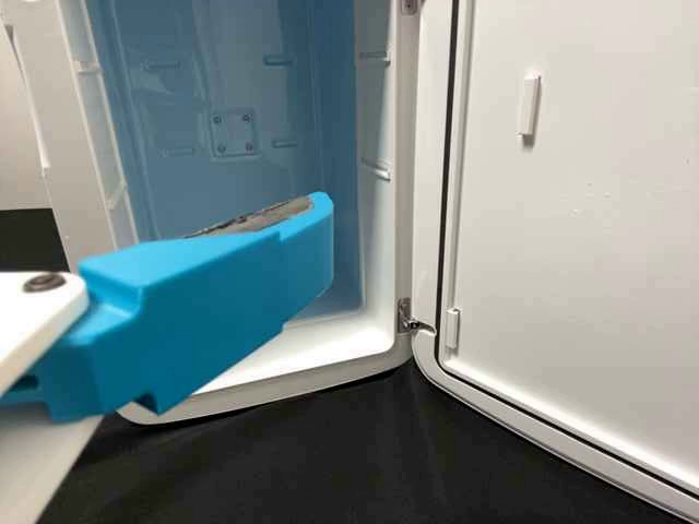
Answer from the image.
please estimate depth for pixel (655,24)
23.5 centimetres

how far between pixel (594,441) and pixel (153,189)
46.7 centimetres

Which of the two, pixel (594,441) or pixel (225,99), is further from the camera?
pixel (225,99)

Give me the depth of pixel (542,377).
33.9 centimetres

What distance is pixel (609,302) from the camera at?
29.0 centimetres

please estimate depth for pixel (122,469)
35.9 centimetres

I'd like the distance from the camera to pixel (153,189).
51.8 centimetres

